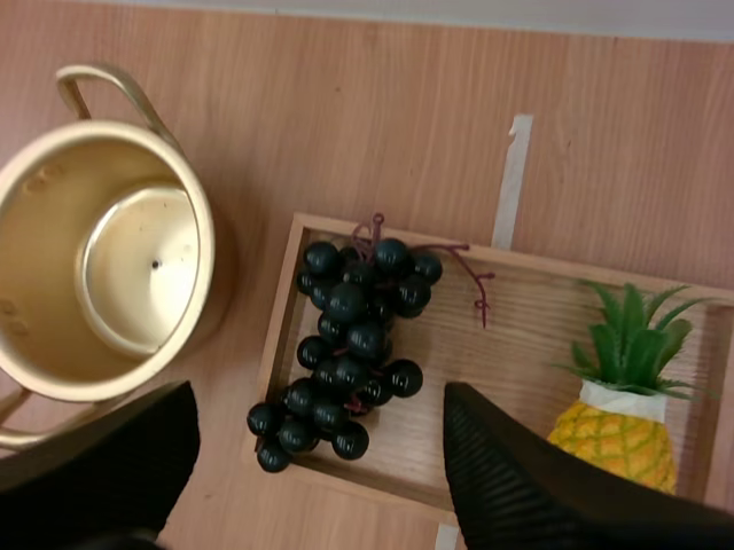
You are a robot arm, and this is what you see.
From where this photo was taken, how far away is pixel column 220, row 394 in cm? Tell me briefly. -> Roughly 31.2 centimeters from the viewpoint.
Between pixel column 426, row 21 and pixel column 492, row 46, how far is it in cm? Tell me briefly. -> Somewhere around 5.0 centimeters.
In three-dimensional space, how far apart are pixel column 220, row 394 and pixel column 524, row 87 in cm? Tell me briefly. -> That's roughly 29.3 centimeters.
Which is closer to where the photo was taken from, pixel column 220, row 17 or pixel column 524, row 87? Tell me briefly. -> I'd say pixel column 524, row 87.
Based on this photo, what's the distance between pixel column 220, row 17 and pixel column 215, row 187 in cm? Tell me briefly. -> Around 13.4 centimeters.
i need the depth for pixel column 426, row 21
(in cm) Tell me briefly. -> Roughly 30.5 centimeters from the viewpoint.
